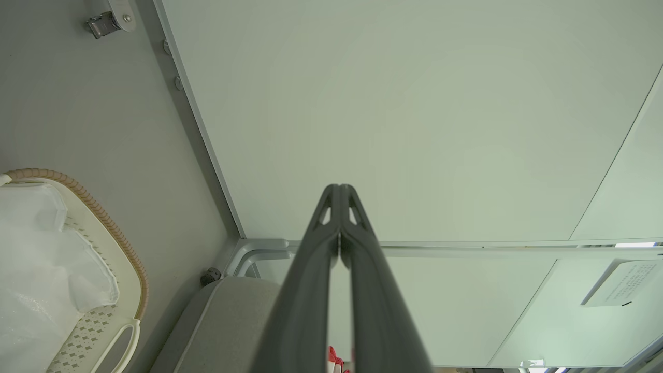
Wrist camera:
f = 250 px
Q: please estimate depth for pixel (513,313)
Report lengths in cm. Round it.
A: ~99 cm.
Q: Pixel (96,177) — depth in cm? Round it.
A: ~48 cm.
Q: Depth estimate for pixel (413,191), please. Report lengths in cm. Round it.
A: ~75 cm.
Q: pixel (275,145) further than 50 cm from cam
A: Yes.
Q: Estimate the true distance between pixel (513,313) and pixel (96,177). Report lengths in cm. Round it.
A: ~141 cm.
